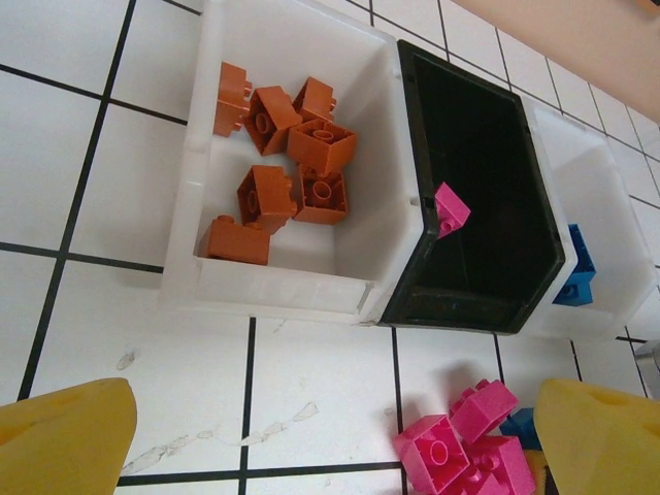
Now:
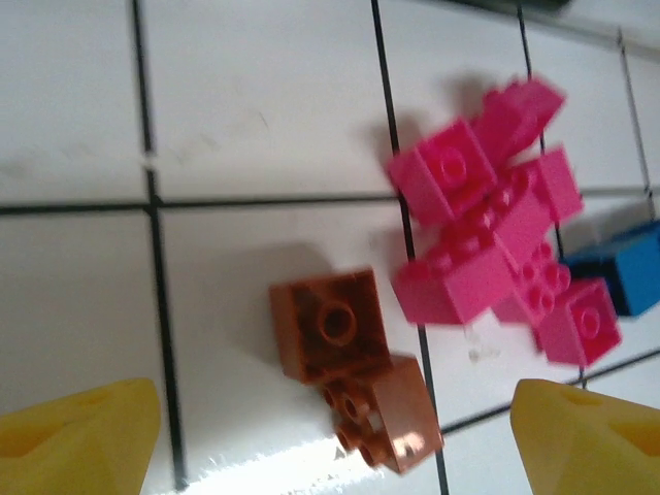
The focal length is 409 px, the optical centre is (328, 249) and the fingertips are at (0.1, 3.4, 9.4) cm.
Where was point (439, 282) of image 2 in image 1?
out of view
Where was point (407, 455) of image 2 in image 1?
out of view
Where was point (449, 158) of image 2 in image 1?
[436, 445]
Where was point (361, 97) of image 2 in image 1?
[379, 388]
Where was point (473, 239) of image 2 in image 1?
out of view
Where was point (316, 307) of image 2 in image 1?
out of view
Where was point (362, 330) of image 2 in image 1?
out of view
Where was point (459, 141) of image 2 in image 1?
[444, 433]
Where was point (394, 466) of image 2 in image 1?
out of view
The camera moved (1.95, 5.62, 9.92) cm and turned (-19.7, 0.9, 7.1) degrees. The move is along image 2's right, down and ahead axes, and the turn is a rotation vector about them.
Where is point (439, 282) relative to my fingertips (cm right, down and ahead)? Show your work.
In image 1: out of view, so can't triangulate
Depth by eye ≈ 14.3 cm
Right of the camera = (x - centre x) · depth / focal length = (439 - 328) · 14.3 / 409 = 3.9 cm
Down from the camera = (y - centre y) · depth / focal length = (282 - 249) · 14.3 / 409 = 1.2 cm
From the fingertips = (right, down, depth) - fingertips = (3.9, 1.2, 14.3) - (0.1, 3.4, 9.4) = (3.8, -2.2, 4.9) cm
If I closed now, would that point be between the fingertips? no
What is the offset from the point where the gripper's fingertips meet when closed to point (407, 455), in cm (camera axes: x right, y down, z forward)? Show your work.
In image 1: out of view, so can't triangulate
Depth by eye ≈ 12.6 cm
Right of the camera = (x - centre x) · depth / focal length = (407 - 328) · 12.6 / 409 = 2.4 cm
Down from the camera = (y - centre y) · depth / focal length = (455 - 249) · 12.6 / 409 = 6.3 cm
From the fingertips = (right, down, depth) - fingertips = (2.4, 6.3, 12.6) - (0.1, 3.4, 9.4) = (2.3, 2.9, 3.2) cm
If I closed now, would that point be between the fingertips? no
